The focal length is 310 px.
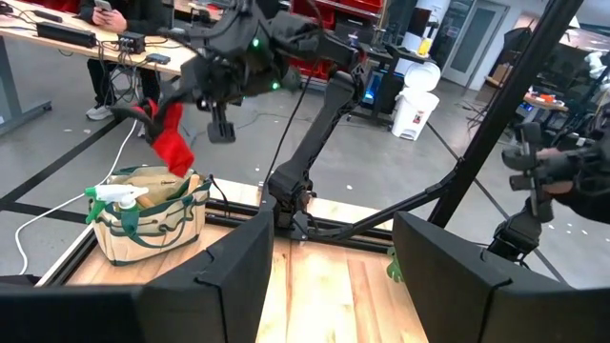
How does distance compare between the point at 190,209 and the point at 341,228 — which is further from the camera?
the point at 341,228

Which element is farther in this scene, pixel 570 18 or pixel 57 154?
pixel 57 154

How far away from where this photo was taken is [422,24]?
11.631 ft

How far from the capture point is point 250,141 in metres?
3.013

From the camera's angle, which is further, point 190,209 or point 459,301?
point 190,209

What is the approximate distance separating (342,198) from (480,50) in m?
4.856

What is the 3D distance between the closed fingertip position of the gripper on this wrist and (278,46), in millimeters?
381

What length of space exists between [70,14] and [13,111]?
84.2 cm

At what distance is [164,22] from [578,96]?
229.55 inches

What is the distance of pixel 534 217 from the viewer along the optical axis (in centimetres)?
73.5

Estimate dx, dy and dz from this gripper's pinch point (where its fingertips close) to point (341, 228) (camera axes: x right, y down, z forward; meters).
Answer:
(0.075, 0.115, 0.660)

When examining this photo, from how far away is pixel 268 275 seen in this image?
0.316 feet

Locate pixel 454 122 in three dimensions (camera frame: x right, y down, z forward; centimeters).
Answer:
(243.3, -86.1, 509.6)

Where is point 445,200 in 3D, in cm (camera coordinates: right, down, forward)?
(31.6, 6.0, 70.3)

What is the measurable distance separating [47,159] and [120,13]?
3.602ft

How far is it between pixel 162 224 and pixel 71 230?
1450mm

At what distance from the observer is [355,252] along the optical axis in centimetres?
77.2

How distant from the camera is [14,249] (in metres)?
1.447

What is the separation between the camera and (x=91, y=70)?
2.290 metres

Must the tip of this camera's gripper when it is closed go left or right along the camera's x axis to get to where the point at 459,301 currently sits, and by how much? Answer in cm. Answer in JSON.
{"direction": "right", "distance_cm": 2.4}

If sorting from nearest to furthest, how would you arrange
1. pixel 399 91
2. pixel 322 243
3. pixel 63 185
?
1. pixel 322 243
2. pixel 63 185
3. pixel 399 91

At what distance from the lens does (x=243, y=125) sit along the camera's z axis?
328.9 cm

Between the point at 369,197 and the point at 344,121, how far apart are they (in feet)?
5.542

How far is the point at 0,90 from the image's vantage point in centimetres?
211.2

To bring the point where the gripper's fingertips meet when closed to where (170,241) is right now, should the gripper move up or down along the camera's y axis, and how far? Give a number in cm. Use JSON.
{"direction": "down", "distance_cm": 11.1}

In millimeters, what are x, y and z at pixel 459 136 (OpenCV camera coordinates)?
(2293, -565, 4621)

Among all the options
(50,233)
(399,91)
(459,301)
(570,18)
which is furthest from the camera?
(399,91)
